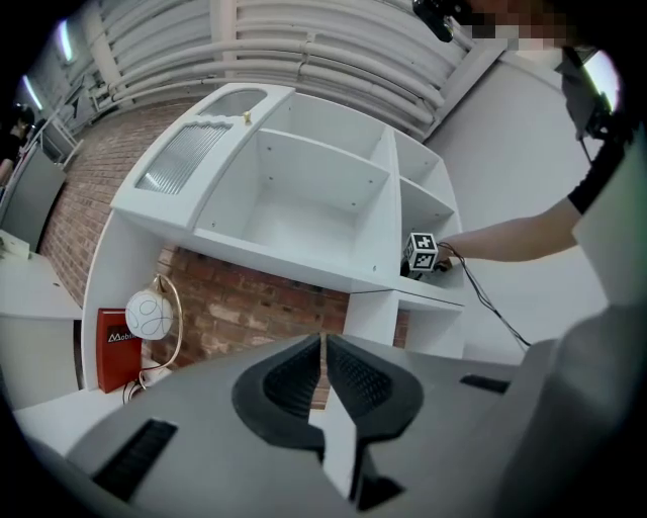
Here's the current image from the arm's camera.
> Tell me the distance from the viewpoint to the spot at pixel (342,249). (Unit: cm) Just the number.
55.8
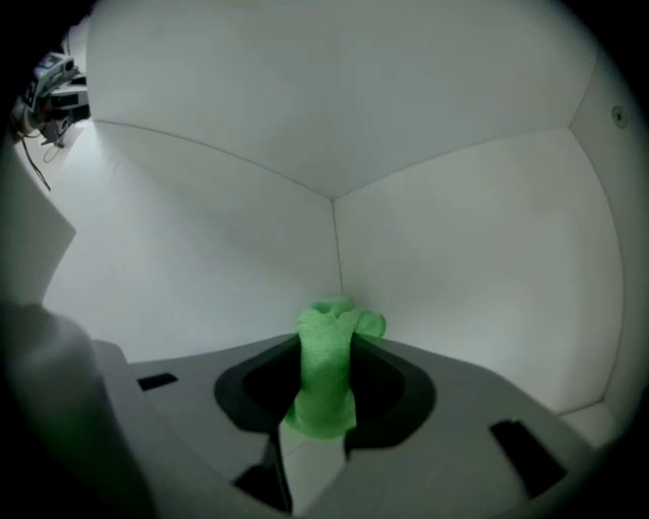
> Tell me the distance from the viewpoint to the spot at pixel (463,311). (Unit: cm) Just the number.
9.9
